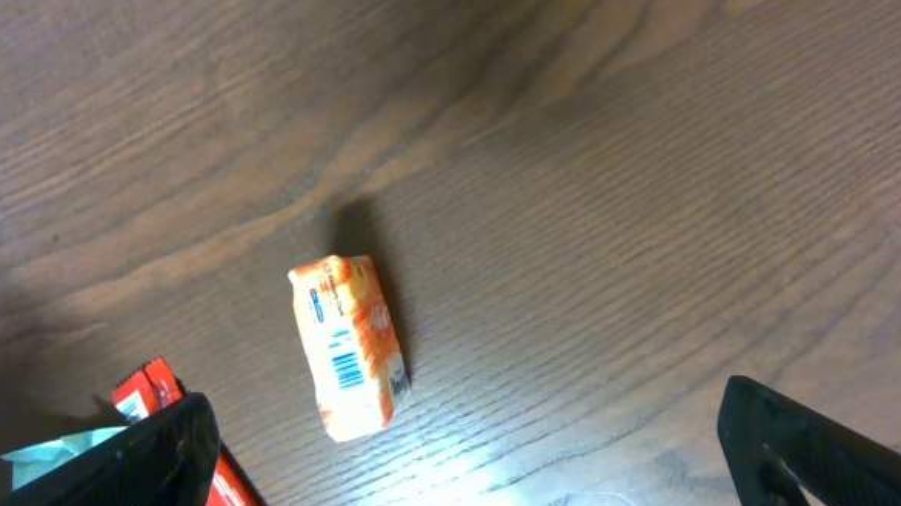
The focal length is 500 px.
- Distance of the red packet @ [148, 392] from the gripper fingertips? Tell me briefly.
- Something like 0.243 m.
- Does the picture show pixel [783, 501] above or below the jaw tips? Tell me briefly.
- In the picture, pixel [783, 501] is below the jaw tips.
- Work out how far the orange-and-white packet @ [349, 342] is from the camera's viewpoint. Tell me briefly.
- About 0.205 m.
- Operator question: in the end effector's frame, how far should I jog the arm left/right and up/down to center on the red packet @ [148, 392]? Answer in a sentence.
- In the gripper's frame, pointing the fingers straight at the red packet @ [148, 392] calls for a shift of 0.167 m to the left and 0.111 m down.
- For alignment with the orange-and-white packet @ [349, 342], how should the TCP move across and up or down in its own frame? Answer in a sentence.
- It's 0.045 m to the left and 0.050 m down in the gripper's frame.
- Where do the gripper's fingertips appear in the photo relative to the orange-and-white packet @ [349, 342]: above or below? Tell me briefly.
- In the photo, the gripper's fingertips are below the orange-and-white packet @ [349, 342].
